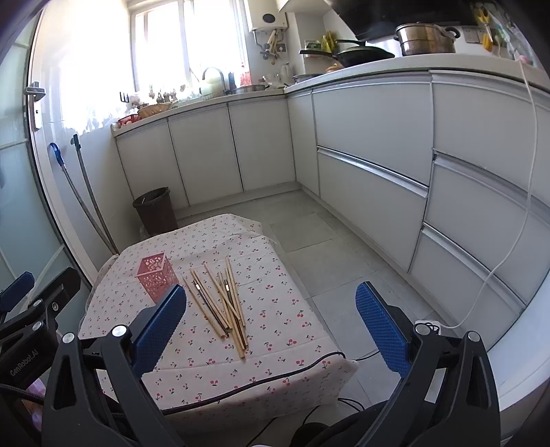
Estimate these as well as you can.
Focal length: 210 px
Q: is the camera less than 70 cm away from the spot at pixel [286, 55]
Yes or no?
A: No.
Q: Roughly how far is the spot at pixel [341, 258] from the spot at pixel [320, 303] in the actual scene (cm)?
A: Around 27.7 cm.
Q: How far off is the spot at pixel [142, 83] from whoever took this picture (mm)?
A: 1399 mm, roughly.
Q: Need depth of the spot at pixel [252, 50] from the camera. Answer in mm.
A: Maybe 1437 mm.
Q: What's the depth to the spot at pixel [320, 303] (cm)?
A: 71.8 cm.
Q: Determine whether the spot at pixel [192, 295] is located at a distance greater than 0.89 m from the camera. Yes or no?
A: No.
